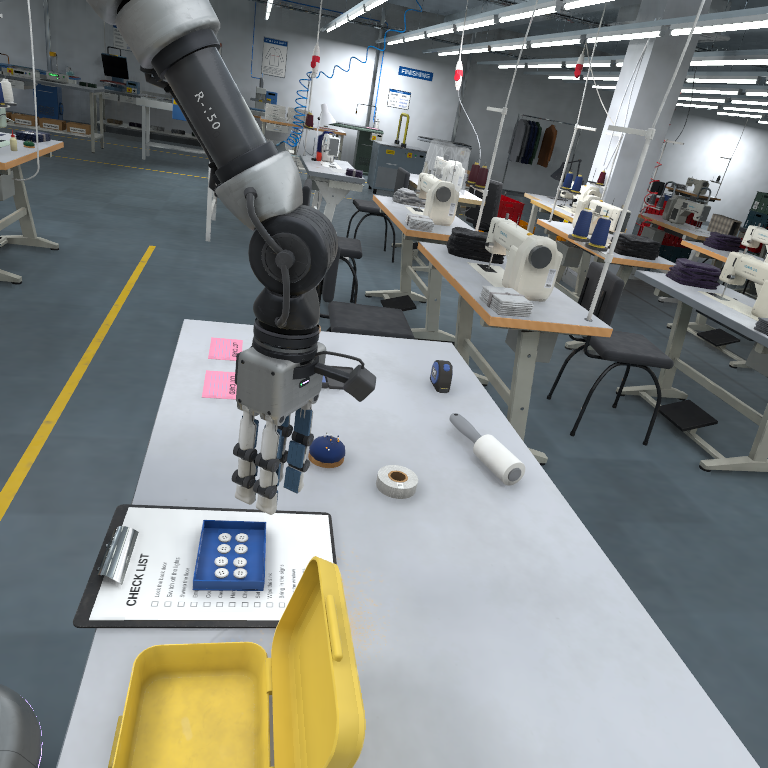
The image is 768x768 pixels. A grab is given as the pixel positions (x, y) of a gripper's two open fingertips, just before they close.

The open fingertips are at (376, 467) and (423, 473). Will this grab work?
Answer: No

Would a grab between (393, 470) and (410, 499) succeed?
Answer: Yes

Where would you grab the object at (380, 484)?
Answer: [[371, 479], [421, 490]]

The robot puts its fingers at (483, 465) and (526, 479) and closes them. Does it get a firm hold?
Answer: No

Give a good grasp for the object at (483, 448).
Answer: [[490, 476], [529, 471]]

